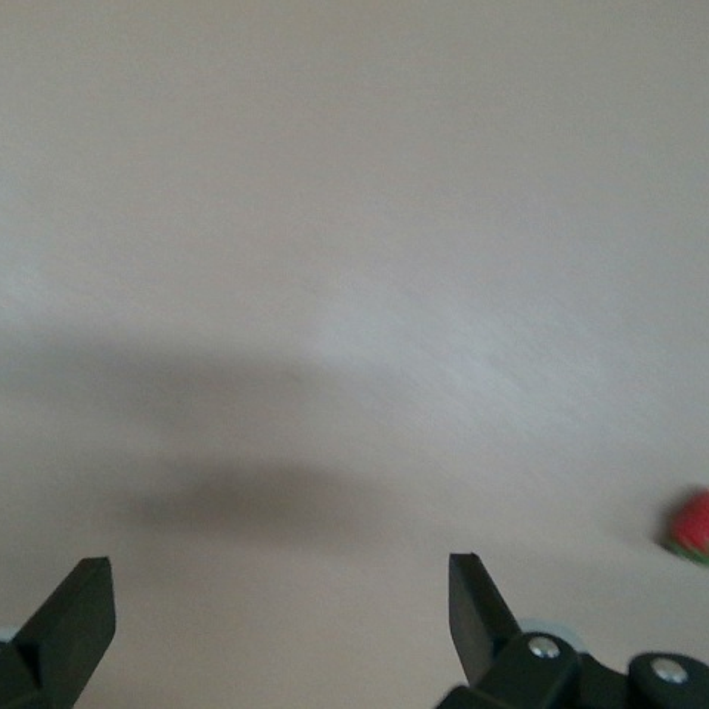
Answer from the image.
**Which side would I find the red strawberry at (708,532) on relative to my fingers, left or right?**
Right

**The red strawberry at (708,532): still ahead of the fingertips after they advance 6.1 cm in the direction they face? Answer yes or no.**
Yes

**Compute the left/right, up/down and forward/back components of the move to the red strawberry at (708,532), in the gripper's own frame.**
Right: 19.9 cm, down: 3.8 cm, forward: 10.4 cm

